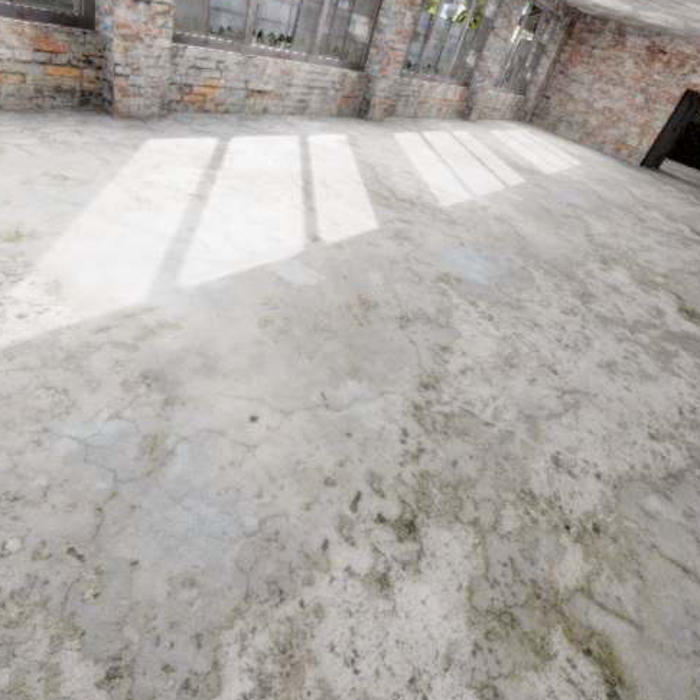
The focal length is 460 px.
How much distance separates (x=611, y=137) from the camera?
13.5 metres

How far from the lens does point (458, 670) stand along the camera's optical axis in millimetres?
1535

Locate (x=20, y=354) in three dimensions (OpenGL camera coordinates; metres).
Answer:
(-1.39, -0.01, -1.95)

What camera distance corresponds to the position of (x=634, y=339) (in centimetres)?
376

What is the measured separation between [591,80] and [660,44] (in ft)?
5.90

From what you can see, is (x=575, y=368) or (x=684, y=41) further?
(x=684, y=41)

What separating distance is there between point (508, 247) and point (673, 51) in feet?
40.8

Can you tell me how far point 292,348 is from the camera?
8.13 feet

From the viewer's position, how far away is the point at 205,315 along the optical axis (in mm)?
2484

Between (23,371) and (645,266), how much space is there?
6129 mm

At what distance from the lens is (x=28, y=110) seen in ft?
13.0

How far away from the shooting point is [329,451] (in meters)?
2.03

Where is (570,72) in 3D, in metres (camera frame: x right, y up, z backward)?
(6.76, 8.52, -13.36)

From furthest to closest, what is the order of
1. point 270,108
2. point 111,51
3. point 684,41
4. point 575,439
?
point 684,41 > point 270,108 > point 111,51 > point 575,439

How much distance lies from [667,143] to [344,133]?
12370 millimetres

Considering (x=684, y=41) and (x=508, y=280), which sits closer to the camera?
(x=508, y=280)

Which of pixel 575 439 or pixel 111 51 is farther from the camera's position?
pixel 111 51

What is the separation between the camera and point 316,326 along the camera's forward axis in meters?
2.69

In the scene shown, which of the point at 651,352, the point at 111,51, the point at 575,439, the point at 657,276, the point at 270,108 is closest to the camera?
the point at 575,439

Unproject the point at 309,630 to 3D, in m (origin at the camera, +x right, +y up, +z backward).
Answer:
(-0.12, -0.84, -1.50)

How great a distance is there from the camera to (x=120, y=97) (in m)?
4.31

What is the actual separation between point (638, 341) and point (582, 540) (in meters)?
2.35

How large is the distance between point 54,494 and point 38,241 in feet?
5.47
